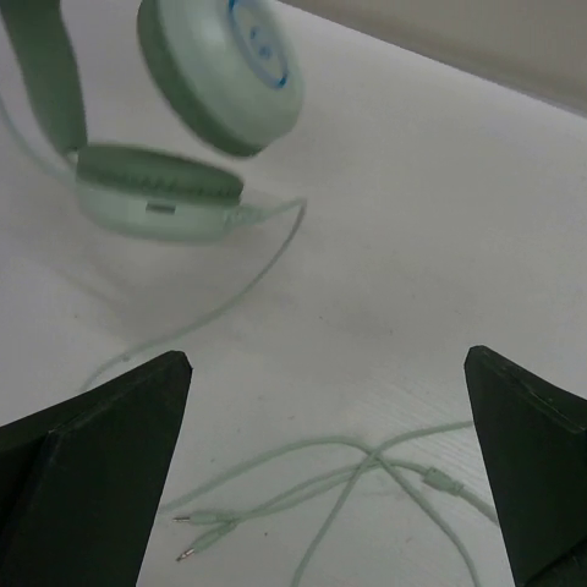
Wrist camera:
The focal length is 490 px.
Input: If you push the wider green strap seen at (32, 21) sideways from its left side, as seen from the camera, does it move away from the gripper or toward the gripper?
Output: toward the gripper
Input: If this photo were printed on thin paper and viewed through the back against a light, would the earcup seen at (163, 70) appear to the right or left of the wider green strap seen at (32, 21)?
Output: left
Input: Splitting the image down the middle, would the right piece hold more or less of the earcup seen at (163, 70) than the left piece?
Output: less
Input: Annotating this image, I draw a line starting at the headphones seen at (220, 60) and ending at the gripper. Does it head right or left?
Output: right
